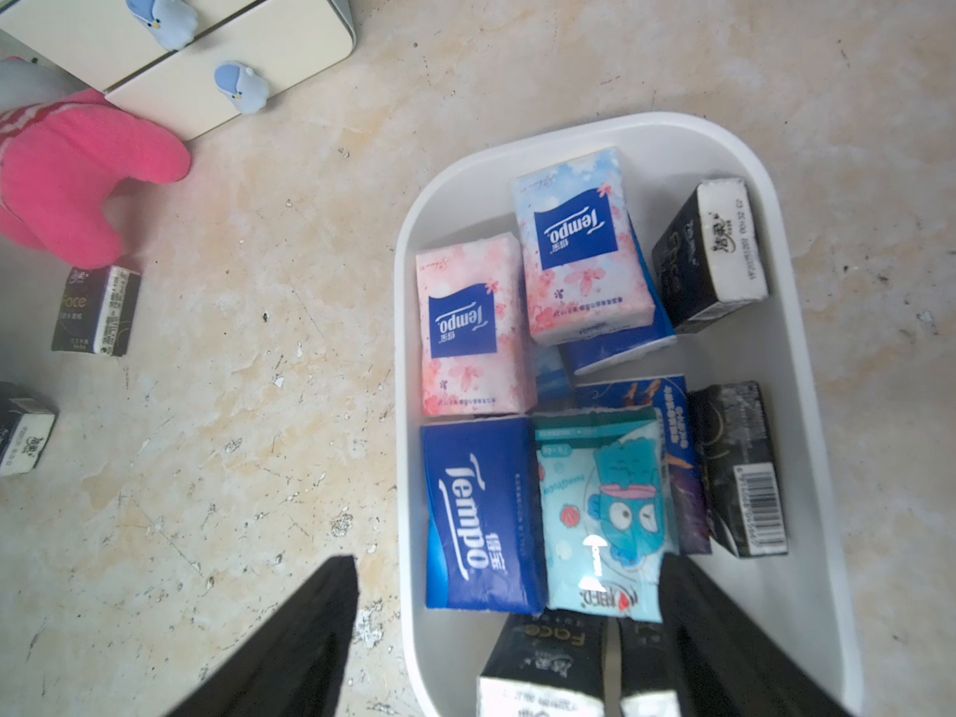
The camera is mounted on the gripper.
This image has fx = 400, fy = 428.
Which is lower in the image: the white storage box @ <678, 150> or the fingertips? The fingertips.
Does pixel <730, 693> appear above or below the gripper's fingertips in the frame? Below.
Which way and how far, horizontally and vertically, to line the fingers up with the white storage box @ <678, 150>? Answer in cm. Right: 8.1 centimetres, then up: 8.2 centimetres.
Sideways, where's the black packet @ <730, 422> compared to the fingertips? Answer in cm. Right: 9.5 centimetres.
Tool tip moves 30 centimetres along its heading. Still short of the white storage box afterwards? No.
